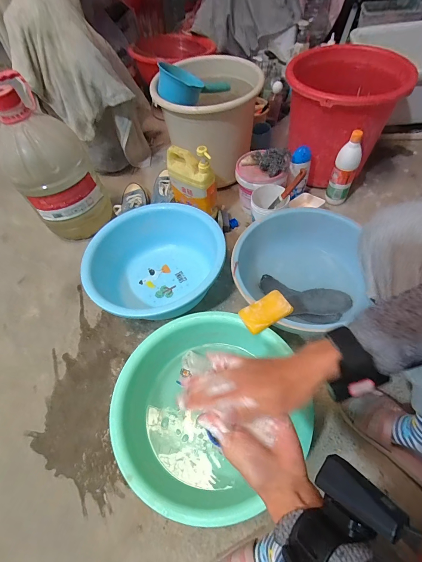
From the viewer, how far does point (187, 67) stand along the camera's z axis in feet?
3.269

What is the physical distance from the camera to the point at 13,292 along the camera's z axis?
879mm

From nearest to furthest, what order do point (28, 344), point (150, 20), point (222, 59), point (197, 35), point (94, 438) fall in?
point (94, 438), point (28, 344), point (222, 59), point (197, 35), point (150, 20)

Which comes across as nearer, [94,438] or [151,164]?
[94,438]

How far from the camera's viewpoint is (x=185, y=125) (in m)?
0.874

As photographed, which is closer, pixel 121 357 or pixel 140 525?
pixel 140 525

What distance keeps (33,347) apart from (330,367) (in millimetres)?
768

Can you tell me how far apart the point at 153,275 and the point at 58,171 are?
369mm

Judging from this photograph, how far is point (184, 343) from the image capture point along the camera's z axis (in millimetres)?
627

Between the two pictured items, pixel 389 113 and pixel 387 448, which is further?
pixel 389 113

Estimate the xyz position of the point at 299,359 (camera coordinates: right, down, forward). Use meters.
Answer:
(0.102, 0.091, 0.312)

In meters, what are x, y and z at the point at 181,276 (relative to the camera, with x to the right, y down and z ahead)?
(-0.085, -0.008, 0.832)

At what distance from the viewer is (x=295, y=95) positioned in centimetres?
81.9

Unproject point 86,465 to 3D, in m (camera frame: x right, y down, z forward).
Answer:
(-0.265, 0.395, 0.571)

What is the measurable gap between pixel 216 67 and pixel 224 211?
46.5 centimetres

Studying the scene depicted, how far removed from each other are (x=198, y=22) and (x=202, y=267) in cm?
126.2

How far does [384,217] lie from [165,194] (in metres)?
0.768

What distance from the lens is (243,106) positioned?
821mm

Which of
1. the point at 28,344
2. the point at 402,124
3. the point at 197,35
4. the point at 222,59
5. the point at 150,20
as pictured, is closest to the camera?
the point at 28,344

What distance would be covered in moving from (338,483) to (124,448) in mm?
382

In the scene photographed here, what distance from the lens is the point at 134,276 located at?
0.857 m

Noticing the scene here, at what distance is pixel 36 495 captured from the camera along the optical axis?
0.548 metres

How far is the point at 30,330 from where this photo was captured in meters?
0.787
